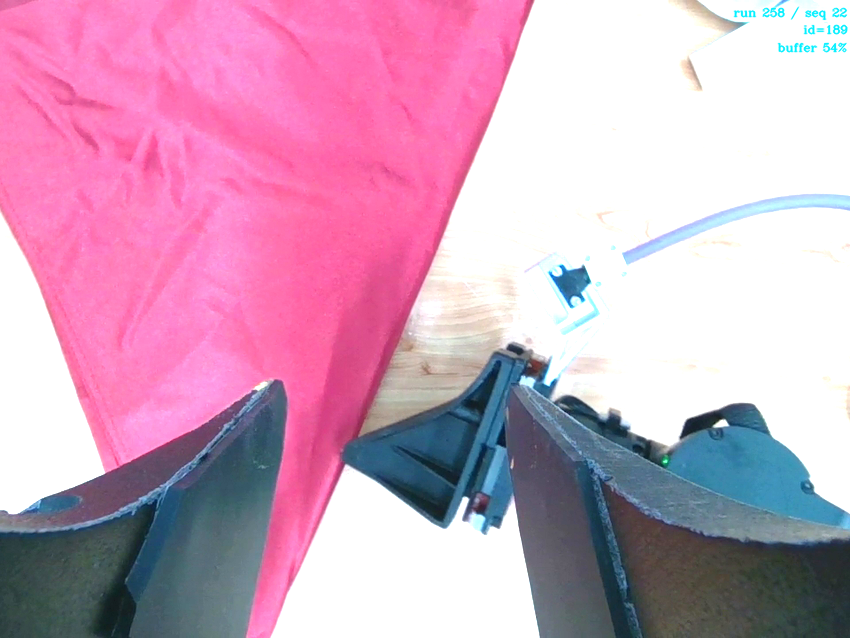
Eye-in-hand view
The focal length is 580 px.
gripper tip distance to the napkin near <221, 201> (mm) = 256
